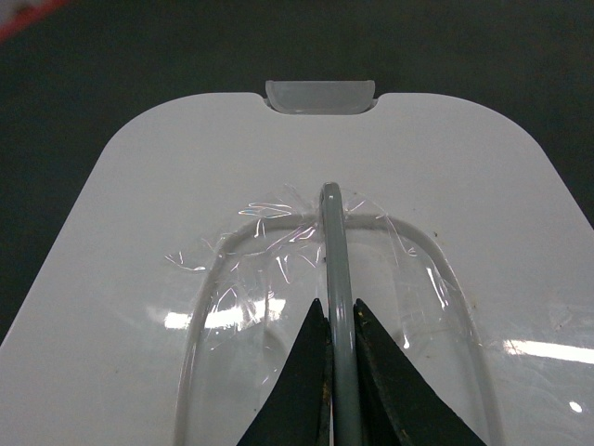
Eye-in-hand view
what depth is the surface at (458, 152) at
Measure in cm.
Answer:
18.5
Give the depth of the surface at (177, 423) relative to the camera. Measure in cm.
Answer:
11.4
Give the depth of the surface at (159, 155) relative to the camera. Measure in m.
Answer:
0.187
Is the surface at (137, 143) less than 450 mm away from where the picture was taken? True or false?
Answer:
true
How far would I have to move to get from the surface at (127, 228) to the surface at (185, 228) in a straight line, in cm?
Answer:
2.5
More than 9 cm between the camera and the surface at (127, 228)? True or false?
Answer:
true
